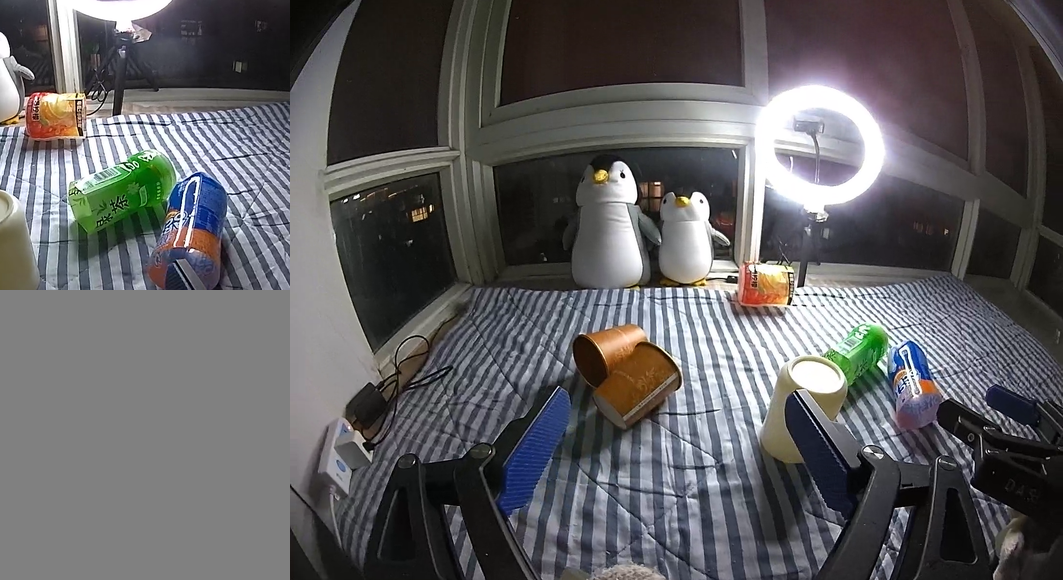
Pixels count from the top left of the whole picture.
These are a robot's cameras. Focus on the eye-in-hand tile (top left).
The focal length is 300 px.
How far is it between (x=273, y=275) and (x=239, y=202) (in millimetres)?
125

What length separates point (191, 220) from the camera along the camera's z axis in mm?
271

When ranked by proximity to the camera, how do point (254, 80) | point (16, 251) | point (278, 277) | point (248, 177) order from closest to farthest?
point (16, 251) < point (278, 277) < point (248, 177) < point (254, 80)

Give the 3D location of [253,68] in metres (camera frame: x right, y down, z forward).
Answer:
(0.314, -0.216, 0.804)

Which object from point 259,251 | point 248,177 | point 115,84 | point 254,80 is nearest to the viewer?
point 259,251

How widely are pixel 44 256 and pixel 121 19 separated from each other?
45.1 cm

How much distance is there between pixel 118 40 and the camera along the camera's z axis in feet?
1.992

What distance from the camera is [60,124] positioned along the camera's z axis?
0.487 meters

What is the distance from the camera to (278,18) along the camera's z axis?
2.456 ft

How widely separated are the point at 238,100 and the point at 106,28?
38.3 cm

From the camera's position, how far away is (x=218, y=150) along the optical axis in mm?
521

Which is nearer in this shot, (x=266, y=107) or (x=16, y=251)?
(x=16, y=251)

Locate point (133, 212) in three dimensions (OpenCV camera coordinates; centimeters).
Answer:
(-1.2, 7.7, 34.3)

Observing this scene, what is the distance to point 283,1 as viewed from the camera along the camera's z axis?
0.726 meters

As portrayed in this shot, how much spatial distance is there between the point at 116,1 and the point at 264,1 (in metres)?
0.443

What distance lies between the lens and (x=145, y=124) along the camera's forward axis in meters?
0.586

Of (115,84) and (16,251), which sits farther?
(115,84)

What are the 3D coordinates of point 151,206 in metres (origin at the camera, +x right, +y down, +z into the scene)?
(0.009, 0.077, 0.381)

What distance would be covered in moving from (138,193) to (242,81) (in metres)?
0.606

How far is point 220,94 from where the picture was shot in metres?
0.784

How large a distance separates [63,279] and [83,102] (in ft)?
1.022

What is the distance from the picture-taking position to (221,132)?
576 mm

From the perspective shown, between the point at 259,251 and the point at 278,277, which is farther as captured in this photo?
the point at 259,251
